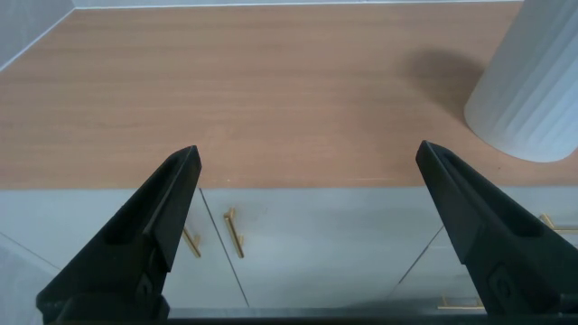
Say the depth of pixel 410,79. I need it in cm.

~57cm

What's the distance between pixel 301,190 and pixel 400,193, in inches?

~6in

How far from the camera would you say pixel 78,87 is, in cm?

~54cm

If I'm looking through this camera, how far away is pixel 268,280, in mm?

~828mm

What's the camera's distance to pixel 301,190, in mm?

~430mm

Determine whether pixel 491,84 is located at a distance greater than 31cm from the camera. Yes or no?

yes

